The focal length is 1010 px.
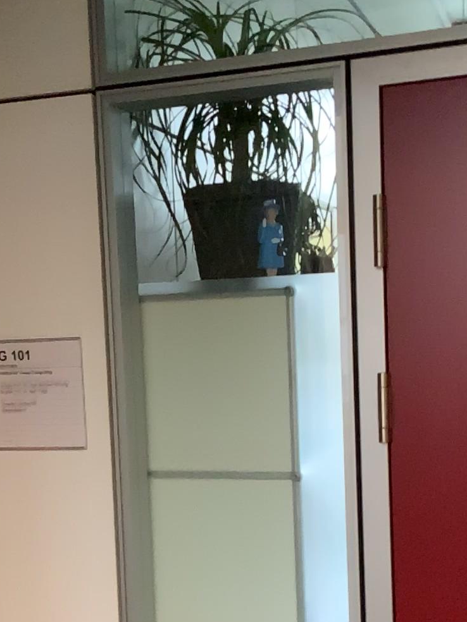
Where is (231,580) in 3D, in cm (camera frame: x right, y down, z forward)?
(0, 53, 193)

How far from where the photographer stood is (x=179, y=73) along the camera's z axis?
1938 mm

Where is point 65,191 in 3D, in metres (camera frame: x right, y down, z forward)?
(-0.31, -0.22, 1.93)

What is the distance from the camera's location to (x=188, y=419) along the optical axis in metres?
1.97

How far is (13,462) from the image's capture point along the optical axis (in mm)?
1968

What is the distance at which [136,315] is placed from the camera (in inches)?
79.6

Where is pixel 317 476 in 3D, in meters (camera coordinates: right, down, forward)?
(0.15, 0.30, 1.81)

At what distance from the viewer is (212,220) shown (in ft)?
6.90

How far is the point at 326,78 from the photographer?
181cm

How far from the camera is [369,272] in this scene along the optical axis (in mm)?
1727

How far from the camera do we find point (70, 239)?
6.31ft

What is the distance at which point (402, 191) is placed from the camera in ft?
5.64
